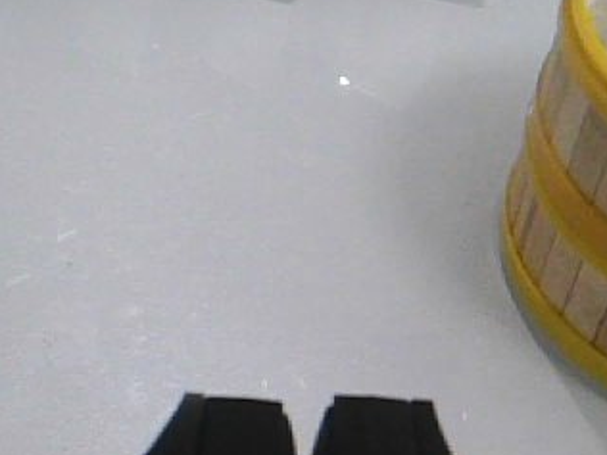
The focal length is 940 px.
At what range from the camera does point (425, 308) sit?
41.9 centimetres

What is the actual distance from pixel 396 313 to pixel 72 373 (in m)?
0.141

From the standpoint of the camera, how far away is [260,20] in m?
0.576

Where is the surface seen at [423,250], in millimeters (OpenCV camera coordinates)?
(57, 11, 445)

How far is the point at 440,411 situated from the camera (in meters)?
0.380

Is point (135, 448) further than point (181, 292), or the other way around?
point (181, 292)

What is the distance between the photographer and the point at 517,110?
526mm

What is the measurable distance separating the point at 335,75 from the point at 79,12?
0.161 metres

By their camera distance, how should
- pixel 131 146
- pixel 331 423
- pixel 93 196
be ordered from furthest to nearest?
pixel 131 146, pixel 93 196, pixel 331 423

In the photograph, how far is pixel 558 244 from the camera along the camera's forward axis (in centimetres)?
38.6

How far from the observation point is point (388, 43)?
0.566 metres

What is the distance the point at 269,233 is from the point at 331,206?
1.44 inches

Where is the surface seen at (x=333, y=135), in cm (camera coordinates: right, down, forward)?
(1.6, -4.9, 50.3)

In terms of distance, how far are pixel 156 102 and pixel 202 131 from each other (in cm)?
3.5

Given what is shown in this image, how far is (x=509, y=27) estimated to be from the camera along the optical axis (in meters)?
0.584

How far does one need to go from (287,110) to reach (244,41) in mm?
69

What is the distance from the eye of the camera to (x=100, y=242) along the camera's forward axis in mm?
434

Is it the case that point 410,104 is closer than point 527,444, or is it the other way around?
point 527,444

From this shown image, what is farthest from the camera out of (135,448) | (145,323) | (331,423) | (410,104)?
(410,104)

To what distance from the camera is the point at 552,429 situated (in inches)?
14.86

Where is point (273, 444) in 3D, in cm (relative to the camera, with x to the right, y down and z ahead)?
(-0.3, 2.4, 10.2)

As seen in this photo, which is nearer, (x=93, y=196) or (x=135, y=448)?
(x=135, y=448)
